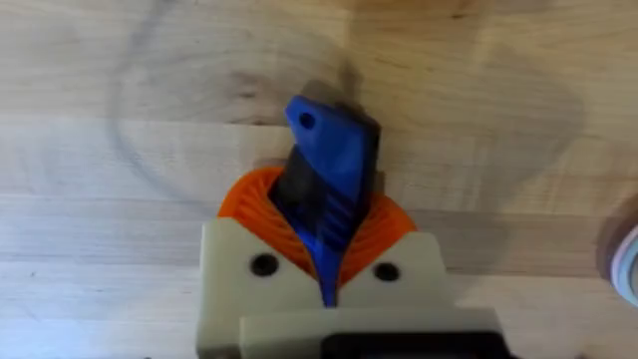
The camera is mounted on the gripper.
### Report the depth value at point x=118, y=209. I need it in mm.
205 mm or so.

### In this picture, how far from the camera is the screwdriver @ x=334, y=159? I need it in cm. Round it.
Around 17 cm.

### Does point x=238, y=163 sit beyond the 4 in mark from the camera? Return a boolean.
true

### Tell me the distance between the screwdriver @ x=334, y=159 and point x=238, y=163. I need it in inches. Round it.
Approximately 2 in.

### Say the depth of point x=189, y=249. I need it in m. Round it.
That's 0.22 m.

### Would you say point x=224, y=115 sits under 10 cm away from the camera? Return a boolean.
false

